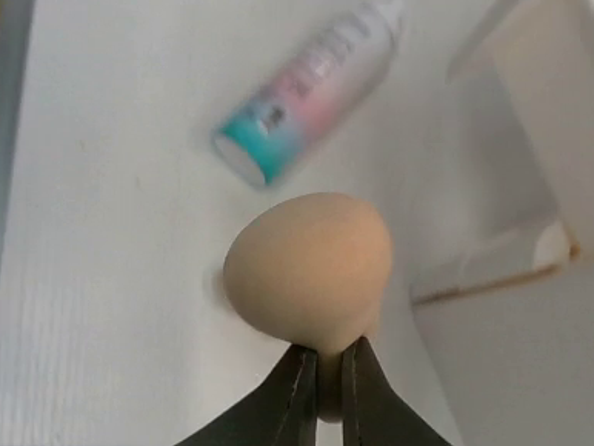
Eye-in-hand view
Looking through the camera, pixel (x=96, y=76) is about 0.41 m away.
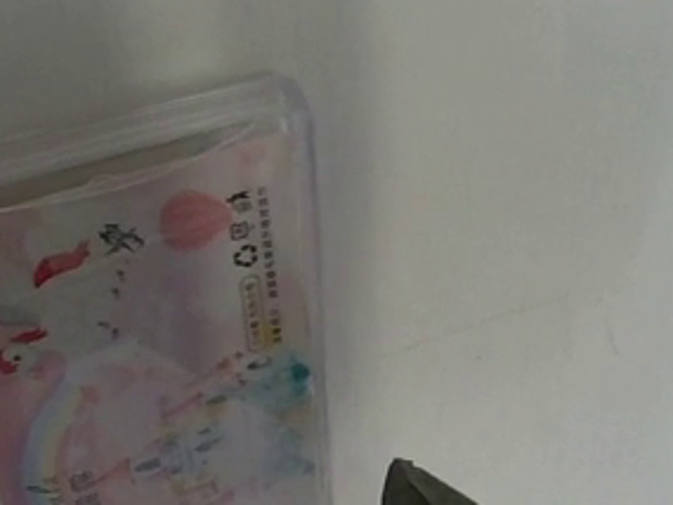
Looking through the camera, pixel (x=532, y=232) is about 0.16 m away.
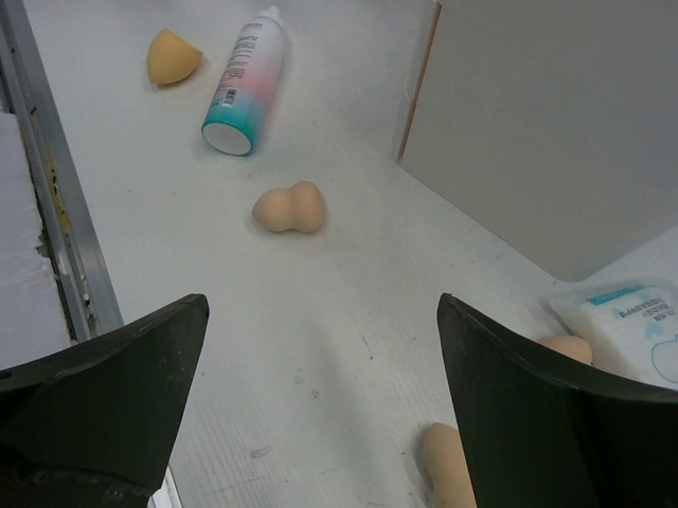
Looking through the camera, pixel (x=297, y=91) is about 0.39 m away.
